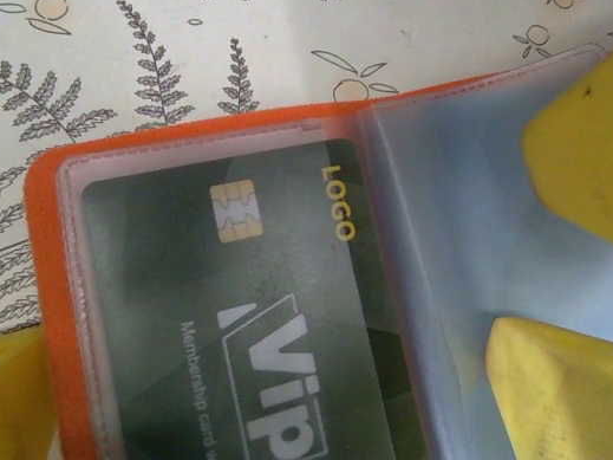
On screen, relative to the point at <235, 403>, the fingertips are higher.
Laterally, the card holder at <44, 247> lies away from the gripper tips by 43 millimeters to the left.
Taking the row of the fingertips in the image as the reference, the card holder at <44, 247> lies above it.
